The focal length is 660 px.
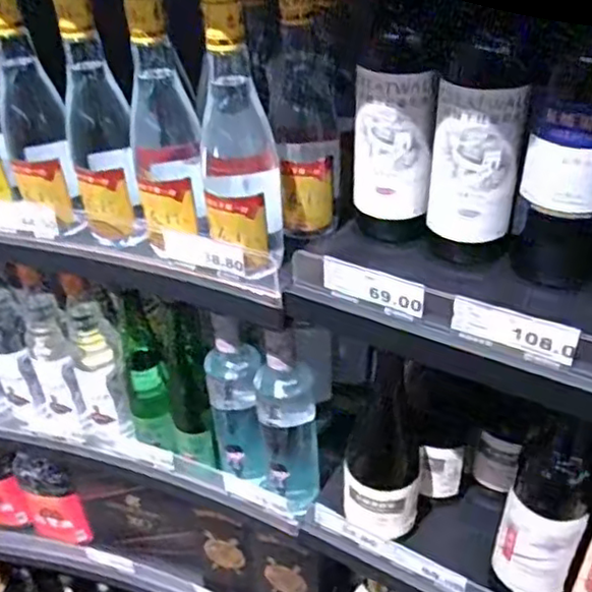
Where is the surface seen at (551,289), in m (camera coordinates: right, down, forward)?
(0.230, -0.006, 0.602)

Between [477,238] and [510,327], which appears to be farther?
[477,238]

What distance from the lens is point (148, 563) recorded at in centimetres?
111.8

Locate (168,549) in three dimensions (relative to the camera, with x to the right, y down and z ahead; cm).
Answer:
(-20.9, 41.5, 107.8)

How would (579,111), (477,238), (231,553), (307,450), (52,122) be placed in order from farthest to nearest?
(231,553) → (307,450) → (52,122) → (477,238) → (579,111)

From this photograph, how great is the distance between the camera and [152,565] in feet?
3.66

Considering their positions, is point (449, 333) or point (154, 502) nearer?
point (449, 333)

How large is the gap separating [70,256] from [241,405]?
266 mm

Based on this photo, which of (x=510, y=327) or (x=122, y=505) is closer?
(x=510, y=327)

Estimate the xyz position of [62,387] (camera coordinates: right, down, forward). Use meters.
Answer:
(-0.320, 0.125, 0.899)

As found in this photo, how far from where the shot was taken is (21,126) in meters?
0.70

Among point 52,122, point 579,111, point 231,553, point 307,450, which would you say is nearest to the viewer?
point 579,111

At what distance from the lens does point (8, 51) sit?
638mm

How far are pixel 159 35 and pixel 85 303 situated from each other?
373 millimetres

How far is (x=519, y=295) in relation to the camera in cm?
61.7

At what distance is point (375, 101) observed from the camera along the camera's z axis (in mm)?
567

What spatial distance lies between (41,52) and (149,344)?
1.204 feet

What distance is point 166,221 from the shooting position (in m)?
0.65

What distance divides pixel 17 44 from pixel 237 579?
2.615 feet

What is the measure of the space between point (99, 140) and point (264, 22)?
20.4cm

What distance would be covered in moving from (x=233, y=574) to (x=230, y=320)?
0.48 m

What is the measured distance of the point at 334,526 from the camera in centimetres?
78.6

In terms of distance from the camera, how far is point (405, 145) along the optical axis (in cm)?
58.6
